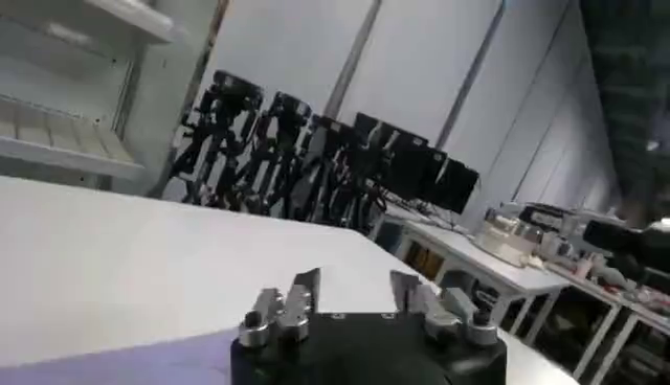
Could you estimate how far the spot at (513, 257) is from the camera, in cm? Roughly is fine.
About 165cm
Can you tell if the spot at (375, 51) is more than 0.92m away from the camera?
Yep
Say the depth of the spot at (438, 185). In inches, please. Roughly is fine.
About 87in
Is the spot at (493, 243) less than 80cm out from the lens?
Nope
